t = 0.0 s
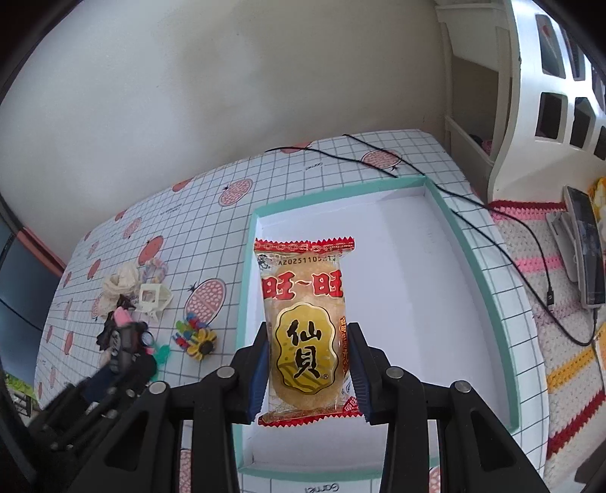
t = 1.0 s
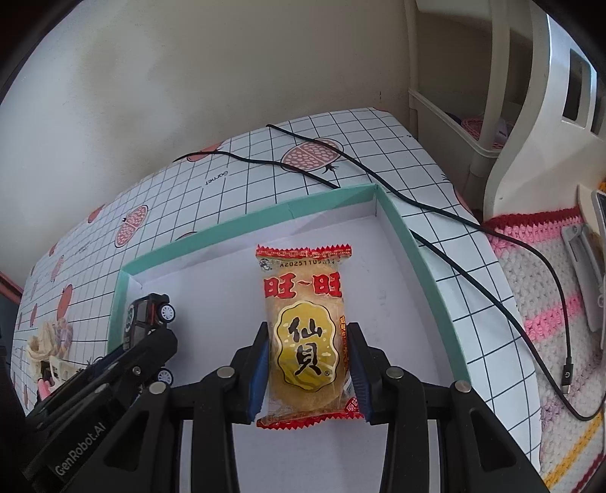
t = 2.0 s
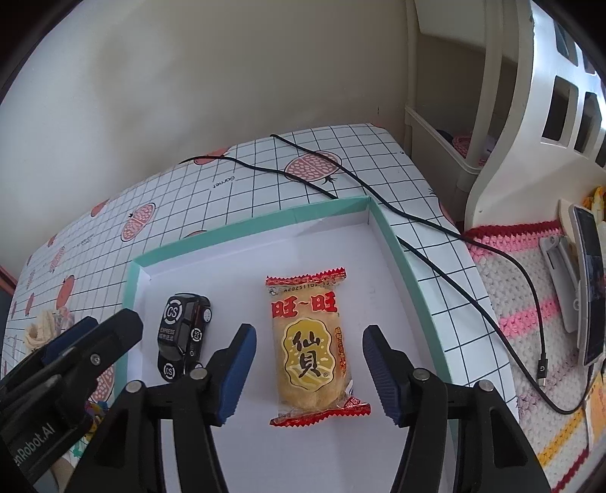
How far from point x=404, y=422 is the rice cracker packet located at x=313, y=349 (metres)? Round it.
~0.07 m

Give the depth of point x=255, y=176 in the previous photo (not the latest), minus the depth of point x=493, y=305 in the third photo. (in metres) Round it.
0.08 m

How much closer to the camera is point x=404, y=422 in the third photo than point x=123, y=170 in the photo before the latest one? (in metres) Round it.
0.30 m

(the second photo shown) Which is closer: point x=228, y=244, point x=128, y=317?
Point x=128, y=317

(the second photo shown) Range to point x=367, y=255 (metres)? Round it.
~0.16 m

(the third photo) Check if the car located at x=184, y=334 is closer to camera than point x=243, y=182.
Yes

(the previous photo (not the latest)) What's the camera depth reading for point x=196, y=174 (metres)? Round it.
~0.27 m

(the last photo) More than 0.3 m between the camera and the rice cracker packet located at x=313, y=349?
No

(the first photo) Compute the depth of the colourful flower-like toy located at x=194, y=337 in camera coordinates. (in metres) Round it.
~0.20 m

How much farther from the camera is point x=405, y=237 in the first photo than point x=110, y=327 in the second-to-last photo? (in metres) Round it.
0.11 m

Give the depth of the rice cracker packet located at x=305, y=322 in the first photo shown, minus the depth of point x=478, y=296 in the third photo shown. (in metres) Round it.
-0.04 m

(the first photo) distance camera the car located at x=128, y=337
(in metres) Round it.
~0.13 m

